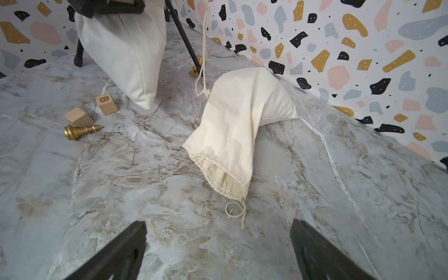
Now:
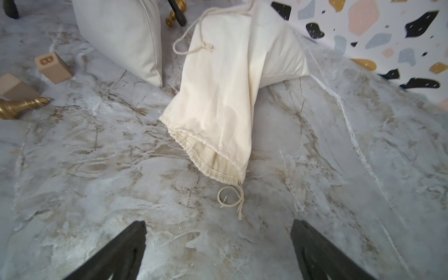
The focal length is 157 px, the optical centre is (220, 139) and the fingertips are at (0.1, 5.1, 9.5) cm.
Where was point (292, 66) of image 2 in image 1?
[284, 111]
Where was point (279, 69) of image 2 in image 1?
[274, 114]
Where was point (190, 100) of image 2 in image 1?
[207, 133]
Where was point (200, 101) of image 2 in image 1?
[215, 134]
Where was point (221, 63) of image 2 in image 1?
[231, 108]
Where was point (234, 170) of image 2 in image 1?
[239, 188]
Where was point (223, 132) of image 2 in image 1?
[231, 158]
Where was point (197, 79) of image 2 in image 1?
[214, 119]
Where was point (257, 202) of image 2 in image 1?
[256, 216]
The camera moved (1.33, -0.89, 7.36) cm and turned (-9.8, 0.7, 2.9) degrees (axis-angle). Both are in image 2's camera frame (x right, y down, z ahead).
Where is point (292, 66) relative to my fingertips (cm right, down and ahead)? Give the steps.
In image 1: (284, 111)
Lens distortion: small, but non-square pixels can throw off triangulation
Estimated depth ~ 26.8 cm
Right of the camera ~ 12.3 cm
Down from the camera ~ -11.6 cm
Offset = (right, down, depth) - fingertips = (12.3, -11.6, 26.8) - (0.1, 5.1, 9.5) = (12.2, -16.7, 17.3) cm
If I closed now, would that point be between the fingertips? no
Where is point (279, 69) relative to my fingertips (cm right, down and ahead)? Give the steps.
In image 1: (274, 114)
Lens distortion: small, but non-square pixels can throw off triangulation
Estimated depth ~ 25.4 cm
Right of the camera ~ 9.6 cm
Down from the camera ~ -10.5 cm
Offset = (right, down, depth) - fingertips = (9.6, -10.5, 25.4) - (0.1, 5.1, 9.5) = (9.5, -15.6, 15.9) cm
If I closed now, would that point be between the fingertips? no
